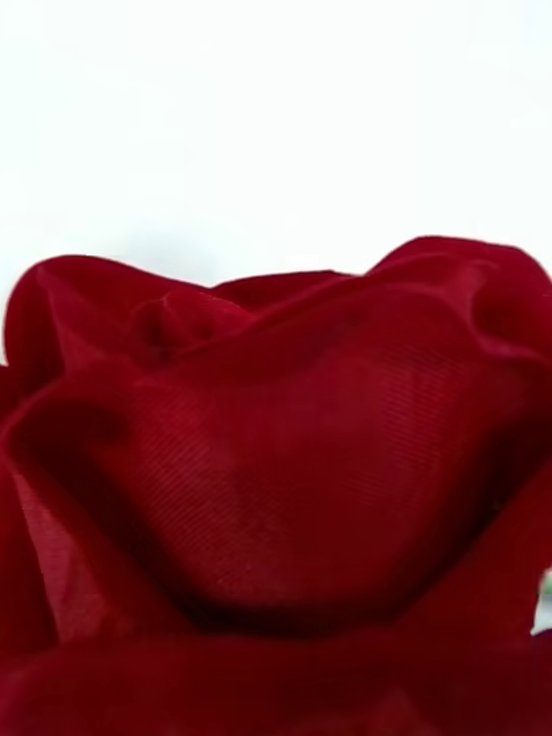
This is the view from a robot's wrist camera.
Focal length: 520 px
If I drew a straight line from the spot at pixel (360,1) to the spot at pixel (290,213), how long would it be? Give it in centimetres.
It comes to 5.8cm.
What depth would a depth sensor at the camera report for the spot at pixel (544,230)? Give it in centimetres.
Close to 14.1cm.
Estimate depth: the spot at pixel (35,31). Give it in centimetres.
Looks like 15.9cm.
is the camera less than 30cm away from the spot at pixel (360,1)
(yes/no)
yes
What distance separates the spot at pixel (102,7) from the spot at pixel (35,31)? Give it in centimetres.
2.3cm
